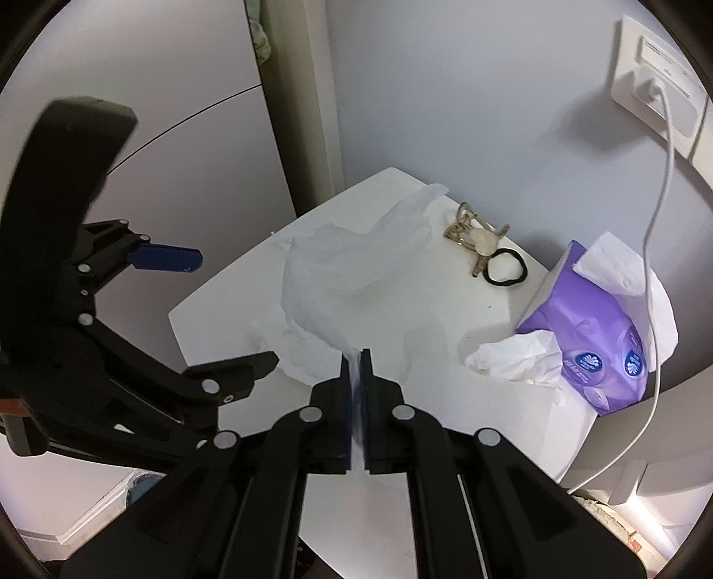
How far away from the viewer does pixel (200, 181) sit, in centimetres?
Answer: 32.0
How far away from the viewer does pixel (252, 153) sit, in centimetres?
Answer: 35.1
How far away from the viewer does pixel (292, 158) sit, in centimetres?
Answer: 47.3
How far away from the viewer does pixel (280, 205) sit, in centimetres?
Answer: 46.1
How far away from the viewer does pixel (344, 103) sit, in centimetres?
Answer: 32.9
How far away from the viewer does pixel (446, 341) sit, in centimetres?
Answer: 21.8
